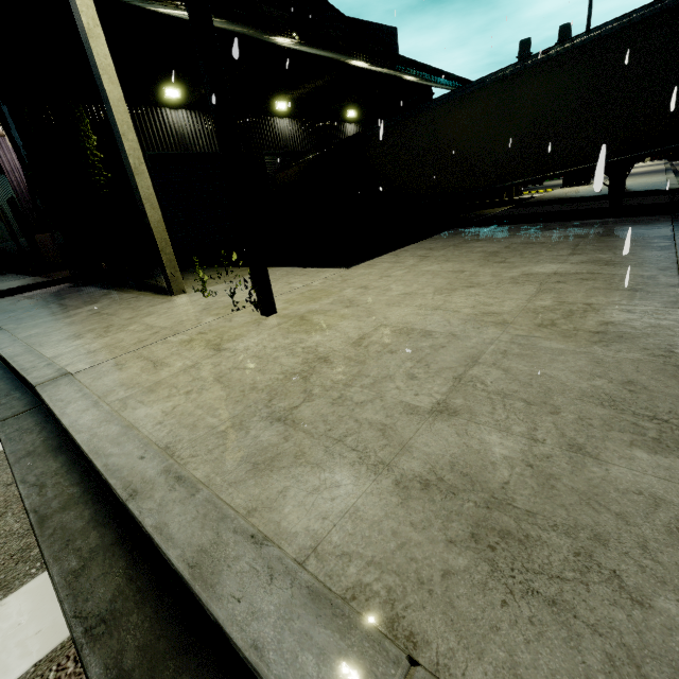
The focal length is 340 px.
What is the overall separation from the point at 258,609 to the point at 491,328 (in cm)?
298

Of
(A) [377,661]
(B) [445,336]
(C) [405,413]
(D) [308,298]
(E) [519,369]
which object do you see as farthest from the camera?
(D) [308,298]

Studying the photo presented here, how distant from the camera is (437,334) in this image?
3396 mm

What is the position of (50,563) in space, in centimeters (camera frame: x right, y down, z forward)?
(-155, 121, 182)

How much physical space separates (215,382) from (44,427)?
1.71 meters

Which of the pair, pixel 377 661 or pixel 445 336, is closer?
pixel 377 661

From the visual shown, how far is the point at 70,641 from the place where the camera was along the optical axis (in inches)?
60.0

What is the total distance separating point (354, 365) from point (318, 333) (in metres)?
0.98

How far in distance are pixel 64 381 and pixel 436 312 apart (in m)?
4.14

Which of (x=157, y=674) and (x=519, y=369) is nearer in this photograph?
(x=157, y=674)

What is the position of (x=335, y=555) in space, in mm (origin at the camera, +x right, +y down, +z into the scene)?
(-16, 917, 1441)

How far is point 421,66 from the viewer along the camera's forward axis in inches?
484

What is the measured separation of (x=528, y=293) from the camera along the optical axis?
4.15m

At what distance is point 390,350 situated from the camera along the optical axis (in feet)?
10.5

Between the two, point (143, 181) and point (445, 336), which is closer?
point (445, 336)

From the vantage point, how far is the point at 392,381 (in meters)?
2.69

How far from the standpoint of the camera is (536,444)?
1.86m

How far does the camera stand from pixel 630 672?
0.99 meters

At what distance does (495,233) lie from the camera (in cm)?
865

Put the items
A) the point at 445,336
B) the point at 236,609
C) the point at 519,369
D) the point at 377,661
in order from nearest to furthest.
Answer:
the point at 377,661
the point at 236,609
the point at 519,369
the point at 445,336

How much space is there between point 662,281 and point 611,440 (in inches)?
129

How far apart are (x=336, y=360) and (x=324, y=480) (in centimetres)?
146

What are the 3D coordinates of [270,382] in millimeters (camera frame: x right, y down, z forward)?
(-606, 375, 2963)
